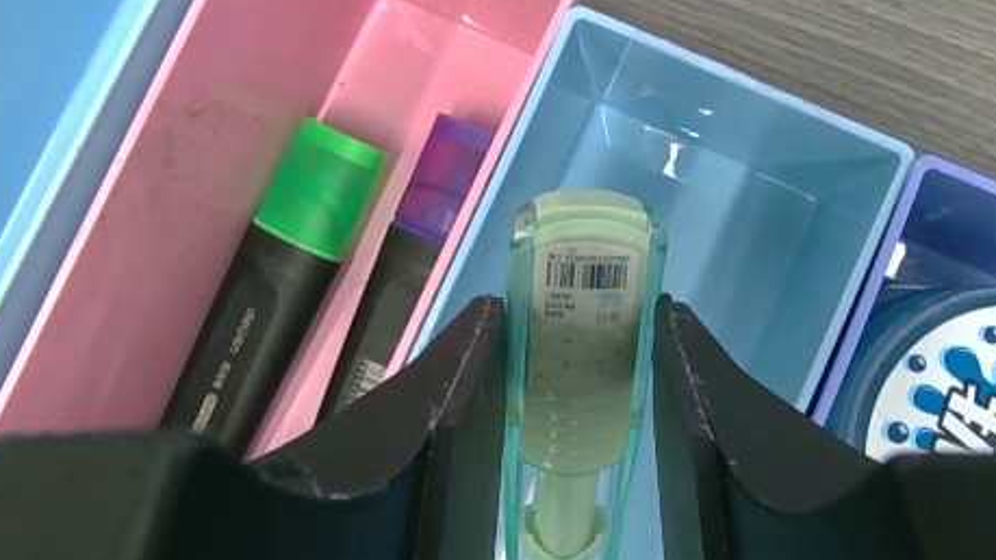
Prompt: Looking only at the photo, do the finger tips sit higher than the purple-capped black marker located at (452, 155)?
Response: No.

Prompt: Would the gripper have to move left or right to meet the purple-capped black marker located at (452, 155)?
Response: The answer is left.

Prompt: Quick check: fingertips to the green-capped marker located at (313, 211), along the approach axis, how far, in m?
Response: 0.063 m in the pointing direction.

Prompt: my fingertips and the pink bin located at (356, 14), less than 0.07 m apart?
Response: No.

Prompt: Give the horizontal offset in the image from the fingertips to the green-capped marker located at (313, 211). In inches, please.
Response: 2.9 in to the left, approximately.

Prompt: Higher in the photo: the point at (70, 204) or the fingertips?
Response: In the photo, the point at (70, 204) appears higher than the fingertips.

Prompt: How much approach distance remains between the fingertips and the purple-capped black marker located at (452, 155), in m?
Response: Approximately 0.074 m.

